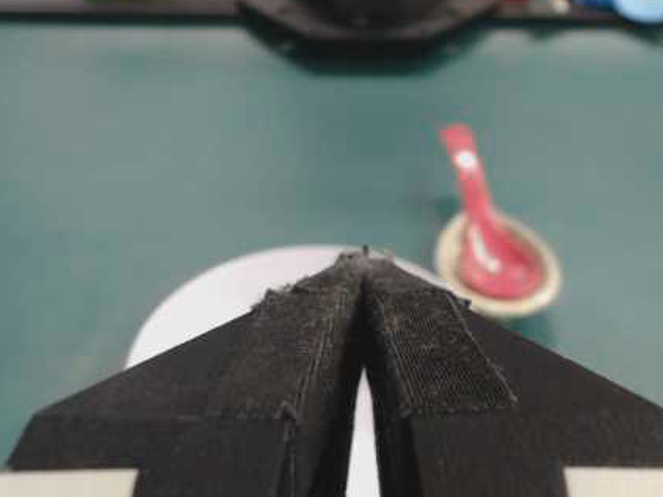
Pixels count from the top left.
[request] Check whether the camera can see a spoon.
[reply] Yep.
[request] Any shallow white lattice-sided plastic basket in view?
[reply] Nope.
